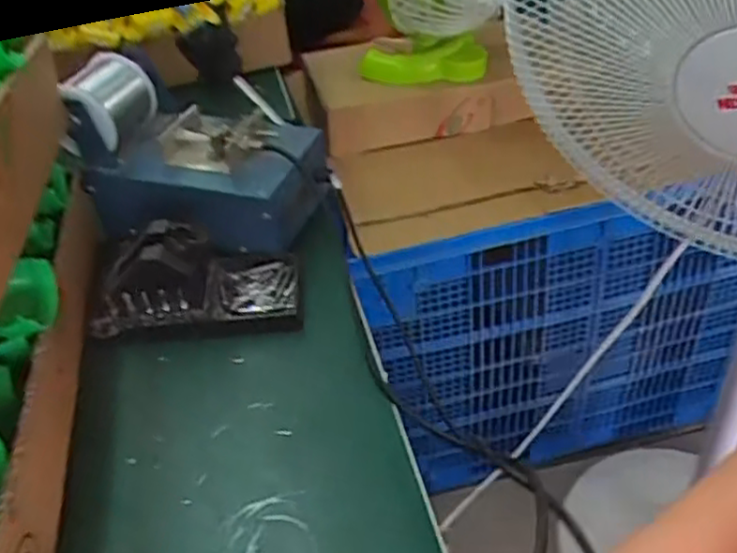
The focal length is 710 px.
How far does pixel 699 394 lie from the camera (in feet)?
4.11

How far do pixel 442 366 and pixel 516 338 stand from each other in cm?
11.6

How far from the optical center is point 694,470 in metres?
1.16

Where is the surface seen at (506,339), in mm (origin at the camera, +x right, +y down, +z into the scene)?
(200, 92, 1030)

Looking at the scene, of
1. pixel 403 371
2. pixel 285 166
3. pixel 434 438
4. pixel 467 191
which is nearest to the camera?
pixel 285 166

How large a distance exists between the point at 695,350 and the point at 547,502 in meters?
0.97

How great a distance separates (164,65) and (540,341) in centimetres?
66.9

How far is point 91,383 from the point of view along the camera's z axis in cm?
49.2

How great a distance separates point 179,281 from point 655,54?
35.6cm

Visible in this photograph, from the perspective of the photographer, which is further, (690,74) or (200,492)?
(690,74)

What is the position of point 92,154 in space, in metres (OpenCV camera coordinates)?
(-0.227, -0.101, 0.584)

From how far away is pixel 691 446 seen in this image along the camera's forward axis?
1240 mm

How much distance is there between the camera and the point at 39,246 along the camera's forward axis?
0.47 m

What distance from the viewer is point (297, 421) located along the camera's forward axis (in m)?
0.47

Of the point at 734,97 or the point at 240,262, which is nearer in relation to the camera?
the point at 734,97

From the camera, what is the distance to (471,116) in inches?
40.06

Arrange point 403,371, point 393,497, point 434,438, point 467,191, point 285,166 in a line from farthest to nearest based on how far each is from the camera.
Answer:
1. point 434,438
2. point 403,371
3. point 467,191
4. point 285,166
5. point 393,497

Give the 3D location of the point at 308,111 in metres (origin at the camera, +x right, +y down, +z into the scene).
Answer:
(-0.098, -0.269, 1.157)

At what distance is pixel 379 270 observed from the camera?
0.89 meters

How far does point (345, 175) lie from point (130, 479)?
2.129 ft

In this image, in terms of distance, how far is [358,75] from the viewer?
101.2cm

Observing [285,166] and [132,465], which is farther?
[285,166]

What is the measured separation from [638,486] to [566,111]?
0.83m
